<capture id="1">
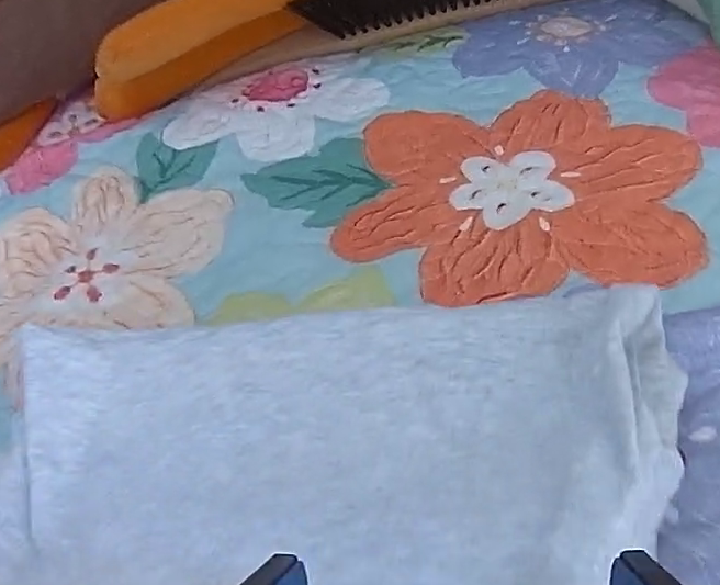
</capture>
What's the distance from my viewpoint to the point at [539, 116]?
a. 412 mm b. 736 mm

a

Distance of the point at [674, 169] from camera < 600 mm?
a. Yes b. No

a

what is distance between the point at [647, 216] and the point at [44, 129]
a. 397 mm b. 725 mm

a

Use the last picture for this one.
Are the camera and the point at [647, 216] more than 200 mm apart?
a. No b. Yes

b

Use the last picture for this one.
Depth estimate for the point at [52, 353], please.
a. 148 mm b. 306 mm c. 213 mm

b

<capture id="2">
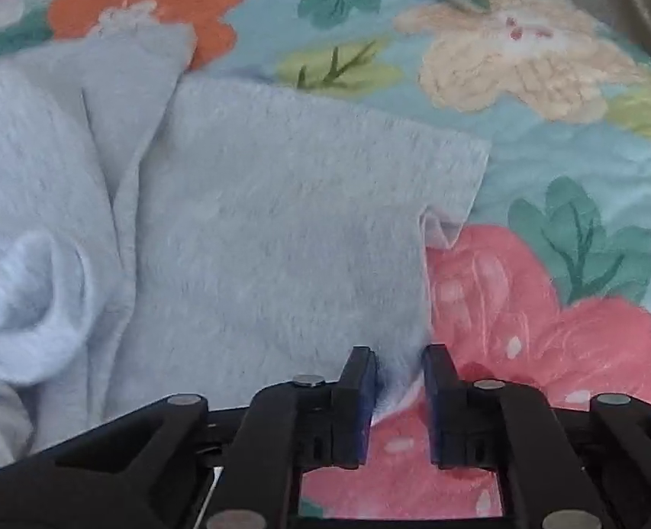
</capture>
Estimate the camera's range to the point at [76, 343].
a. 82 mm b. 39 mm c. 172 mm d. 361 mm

c

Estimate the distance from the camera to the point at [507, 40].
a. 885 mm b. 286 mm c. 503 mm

b

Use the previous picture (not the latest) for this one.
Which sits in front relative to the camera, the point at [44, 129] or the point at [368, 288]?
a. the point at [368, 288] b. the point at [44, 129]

a

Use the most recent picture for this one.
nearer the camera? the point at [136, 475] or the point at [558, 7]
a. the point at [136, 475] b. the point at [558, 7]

a

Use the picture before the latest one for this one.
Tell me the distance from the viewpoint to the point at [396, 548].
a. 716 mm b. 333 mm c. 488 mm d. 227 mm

d

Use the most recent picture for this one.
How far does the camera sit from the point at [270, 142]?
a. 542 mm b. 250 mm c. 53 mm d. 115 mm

b

